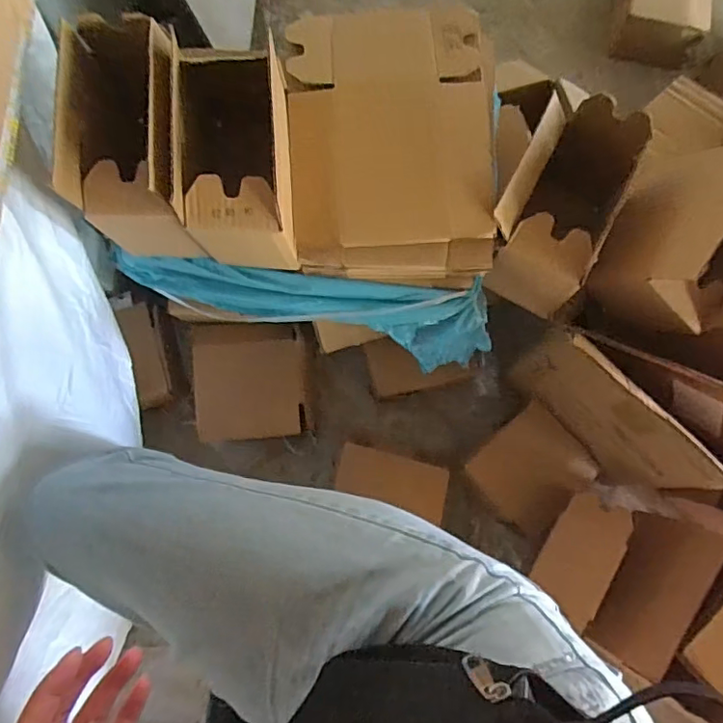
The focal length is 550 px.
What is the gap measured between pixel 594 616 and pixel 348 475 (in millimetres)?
397

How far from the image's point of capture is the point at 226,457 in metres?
0.998

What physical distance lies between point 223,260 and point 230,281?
0.034 metres

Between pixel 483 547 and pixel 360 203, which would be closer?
pixel 360 203

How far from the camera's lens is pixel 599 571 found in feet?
2.561

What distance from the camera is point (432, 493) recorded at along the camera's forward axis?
858mm

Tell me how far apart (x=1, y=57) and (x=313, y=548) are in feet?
1.284

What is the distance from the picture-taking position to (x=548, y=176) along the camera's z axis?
70.3 centimetres

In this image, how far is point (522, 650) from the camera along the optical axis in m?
0.371

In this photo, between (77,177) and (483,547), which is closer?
(77,177)

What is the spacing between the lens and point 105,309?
714mm

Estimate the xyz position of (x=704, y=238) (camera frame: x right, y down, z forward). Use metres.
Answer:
(0.326, -0.117, 0.522)

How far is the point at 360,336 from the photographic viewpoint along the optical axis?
0.864 m

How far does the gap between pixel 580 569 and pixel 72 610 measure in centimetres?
69.4

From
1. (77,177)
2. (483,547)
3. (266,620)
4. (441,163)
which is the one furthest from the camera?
(483,547)

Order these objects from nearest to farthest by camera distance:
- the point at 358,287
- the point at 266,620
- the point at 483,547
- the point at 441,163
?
the point at 266,620
the point at 441,163
the point at 358,287
the point at 483,547

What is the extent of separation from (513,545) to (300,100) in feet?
2.537

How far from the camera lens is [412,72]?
583 mm

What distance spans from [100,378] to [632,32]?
1.213 metres

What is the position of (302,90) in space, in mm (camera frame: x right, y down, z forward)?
(-63, -288, 583)

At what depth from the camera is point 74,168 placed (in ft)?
1.658

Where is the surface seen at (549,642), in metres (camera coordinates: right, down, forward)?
(0.131, 0.195, 0.380)

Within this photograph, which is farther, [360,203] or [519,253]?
[519,253]
